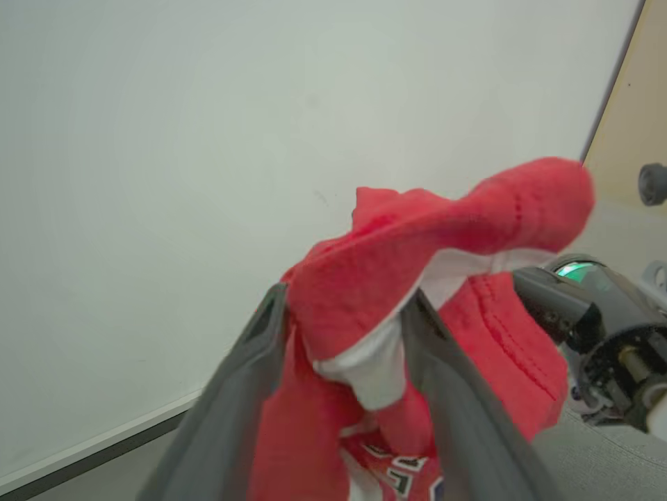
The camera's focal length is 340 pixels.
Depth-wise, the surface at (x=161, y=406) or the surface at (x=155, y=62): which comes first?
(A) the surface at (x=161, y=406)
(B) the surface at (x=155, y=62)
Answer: (B) the surface at (x=155, y=62)
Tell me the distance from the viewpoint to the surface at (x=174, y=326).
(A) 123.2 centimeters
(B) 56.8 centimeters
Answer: (B) 56.8 centimeters
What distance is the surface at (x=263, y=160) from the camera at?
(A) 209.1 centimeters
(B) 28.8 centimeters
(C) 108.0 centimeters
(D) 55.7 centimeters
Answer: (D) 55.7 centimeters
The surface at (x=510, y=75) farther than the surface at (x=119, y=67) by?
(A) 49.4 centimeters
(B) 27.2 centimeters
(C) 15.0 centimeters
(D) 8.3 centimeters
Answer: (A) 49.4 centimeters
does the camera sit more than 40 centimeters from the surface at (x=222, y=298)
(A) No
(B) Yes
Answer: (B) Yes
